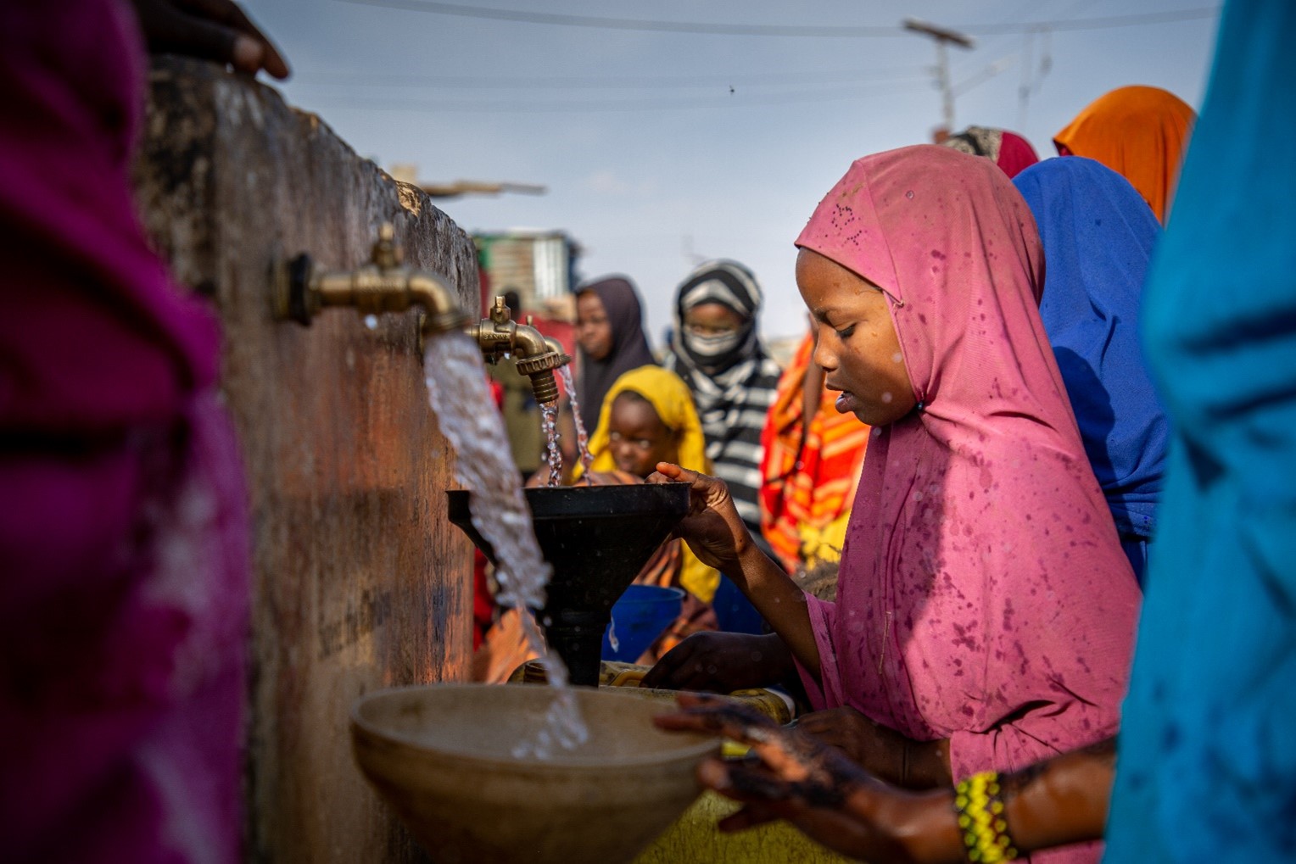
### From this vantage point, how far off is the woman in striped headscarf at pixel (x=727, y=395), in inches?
I'd say 124.2 in.

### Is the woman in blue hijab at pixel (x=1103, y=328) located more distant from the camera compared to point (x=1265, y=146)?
Yes.

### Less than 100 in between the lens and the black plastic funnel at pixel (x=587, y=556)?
Yes.

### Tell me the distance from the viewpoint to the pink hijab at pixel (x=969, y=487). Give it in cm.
I'd say 127.7 cm.

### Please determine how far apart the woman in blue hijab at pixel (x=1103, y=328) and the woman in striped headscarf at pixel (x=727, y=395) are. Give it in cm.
Best guess: 175.7 cm.

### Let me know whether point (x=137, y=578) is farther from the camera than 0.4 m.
Yes.

